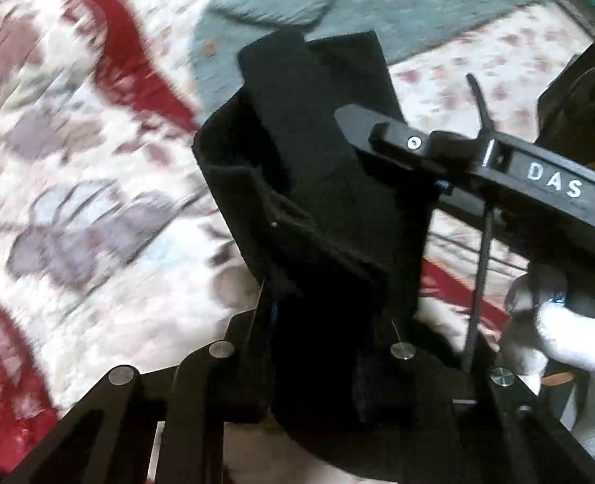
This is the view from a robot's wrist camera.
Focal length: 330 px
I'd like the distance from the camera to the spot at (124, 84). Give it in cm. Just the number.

41.8

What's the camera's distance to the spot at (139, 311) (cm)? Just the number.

20.4

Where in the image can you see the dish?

not in the image

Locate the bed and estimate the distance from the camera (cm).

(45, 160), 24.3 cm

